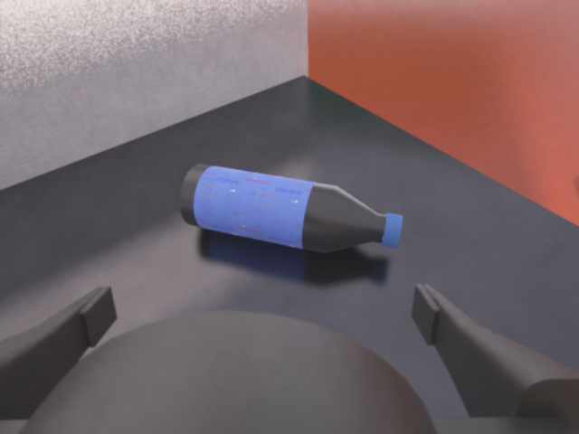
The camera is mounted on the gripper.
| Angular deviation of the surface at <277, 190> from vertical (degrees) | 81 |
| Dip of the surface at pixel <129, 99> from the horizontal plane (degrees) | 90 |
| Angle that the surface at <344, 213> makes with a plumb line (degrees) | 55 |
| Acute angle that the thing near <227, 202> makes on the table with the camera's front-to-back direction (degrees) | 70 |
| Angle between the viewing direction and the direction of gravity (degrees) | 43 |
